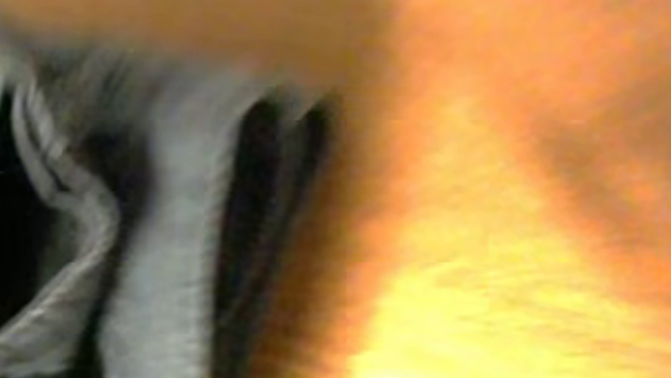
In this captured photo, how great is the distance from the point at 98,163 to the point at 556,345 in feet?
0.39

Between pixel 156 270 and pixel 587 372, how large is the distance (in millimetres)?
107

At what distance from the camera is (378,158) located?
0.688 ft

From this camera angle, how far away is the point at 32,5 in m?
0.26

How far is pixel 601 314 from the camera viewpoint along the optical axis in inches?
7.31

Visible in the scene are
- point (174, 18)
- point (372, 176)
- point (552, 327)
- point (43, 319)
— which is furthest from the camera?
point (174, 18)

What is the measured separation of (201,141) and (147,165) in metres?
0.01

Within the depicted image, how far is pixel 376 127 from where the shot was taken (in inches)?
8.33

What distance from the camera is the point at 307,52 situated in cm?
22.3

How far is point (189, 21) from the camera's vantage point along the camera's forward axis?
0.24 m

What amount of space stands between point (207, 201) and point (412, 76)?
0.286ft

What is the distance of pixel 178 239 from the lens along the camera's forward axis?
0.15 m

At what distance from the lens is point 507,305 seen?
192mm

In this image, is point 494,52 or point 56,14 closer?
point 494,52

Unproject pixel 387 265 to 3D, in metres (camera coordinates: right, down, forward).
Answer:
(0.013, 0.021, 0.203)

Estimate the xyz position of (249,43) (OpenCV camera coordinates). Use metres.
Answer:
(-0.028, -0.046, 0.230)

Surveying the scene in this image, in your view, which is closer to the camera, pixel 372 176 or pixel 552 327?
pixel 552 327

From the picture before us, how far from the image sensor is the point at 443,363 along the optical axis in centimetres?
19.4

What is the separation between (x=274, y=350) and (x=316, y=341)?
13 mm

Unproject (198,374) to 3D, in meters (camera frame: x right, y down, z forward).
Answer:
(-0.029, 0.040, 0.151)

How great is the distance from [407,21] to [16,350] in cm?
13.9

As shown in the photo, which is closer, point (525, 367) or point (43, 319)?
point (43, 319)

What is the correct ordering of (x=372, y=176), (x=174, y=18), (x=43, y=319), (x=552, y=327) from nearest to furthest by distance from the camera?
(x=43, y=319), (x=552, y=327), (x=372, y=176), (x=174, y=18)
